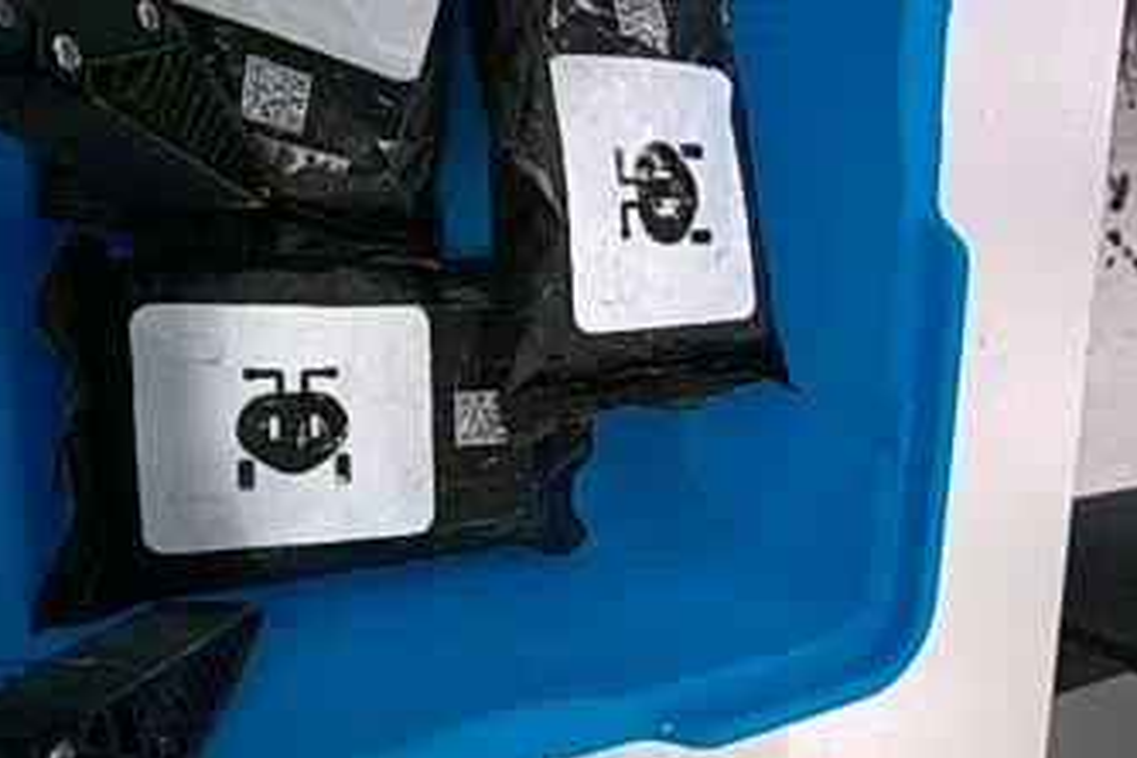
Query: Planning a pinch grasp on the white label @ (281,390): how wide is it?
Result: Approx. 6.5 cm.
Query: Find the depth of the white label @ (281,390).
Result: Approx. 16.8 cm.
